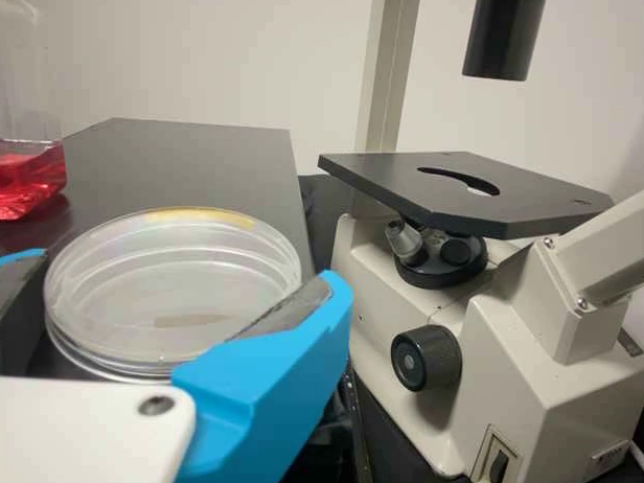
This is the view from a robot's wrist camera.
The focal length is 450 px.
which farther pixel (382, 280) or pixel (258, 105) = pixel (258, 105)
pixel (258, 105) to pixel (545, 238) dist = 879 millimeters
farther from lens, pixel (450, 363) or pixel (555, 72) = pixel (555, 72)
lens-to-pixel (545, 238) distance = 286 millimeters
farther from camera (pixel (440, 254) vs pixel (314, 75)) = pixel (314, 75)
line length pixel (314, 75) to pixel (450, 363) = 866 millimeters
